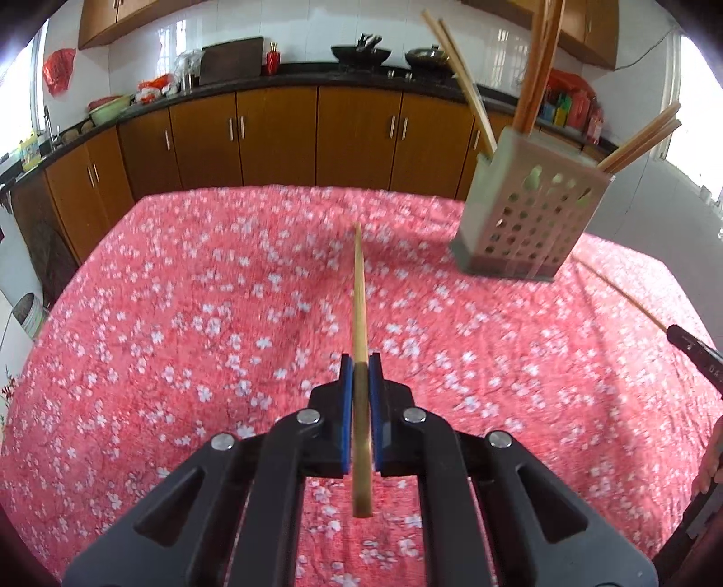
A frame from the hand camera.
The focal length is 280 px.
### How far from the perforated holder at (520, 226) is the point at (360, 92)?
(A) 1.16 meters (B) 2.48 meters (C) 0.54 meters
A

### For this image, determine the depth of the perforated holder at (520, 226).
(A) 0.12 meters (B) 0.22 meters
B

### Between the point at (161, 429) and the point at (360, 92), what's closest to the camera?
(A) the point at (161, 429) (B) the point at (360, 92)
A

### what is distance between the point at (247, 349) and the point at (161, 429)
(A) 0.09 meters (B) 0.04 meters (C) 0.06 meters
A

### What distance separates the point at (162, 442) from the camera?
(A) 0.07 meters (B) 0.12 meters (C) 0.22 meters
B

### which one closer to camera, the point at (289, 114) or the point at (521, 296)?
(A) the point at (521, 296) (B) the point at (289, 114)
A

